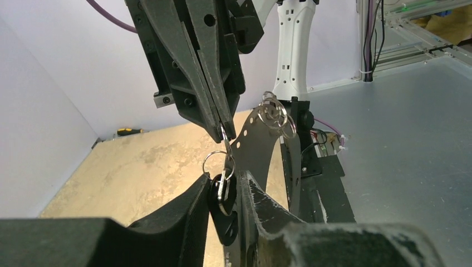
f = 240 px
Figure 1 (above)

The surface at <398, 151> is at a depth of 50.2 cm.
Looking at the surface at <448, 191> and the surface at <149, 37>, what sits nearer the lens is the surface at <149, 37>.
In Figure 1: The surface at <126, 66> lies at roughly 79.6 cm from the camera.
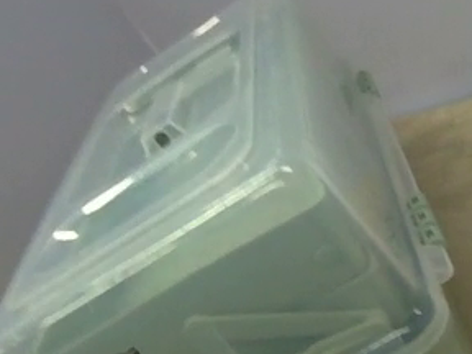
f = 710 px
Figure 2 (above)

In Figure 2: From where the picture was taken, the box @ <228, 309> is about 32.3 cm away.
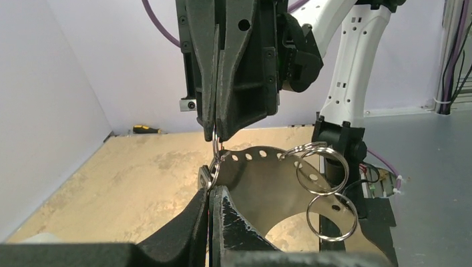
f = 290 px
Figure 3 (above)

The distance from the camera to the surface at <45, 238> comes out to 33.4 cm.
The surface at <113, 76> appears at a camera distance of 93.5 cm.
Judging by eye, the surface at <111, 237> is 59.2 cm from the camera.
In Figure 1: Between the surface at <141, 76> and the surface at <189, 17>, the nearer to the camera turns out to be the surface at <189, 17>.
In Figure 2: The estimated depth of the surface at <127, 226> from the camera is 34.5 cm.
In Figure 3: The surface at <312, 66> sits 32.7 cm from the camera.
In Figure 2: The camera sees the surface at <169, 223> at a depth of 32.2 cm.
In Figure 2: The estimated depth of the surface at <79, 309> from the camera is 32.6 cm.
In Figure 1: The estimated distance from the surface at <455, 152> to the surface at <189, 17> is 56.3 cm.
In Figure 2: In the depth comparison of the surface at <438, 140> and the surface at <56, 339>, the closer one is the surface at <56, 339>.
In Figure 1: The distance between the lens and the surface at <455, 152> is 46.5 cm.
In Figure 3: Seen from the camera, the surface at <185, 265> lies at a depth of 6.3 cm.
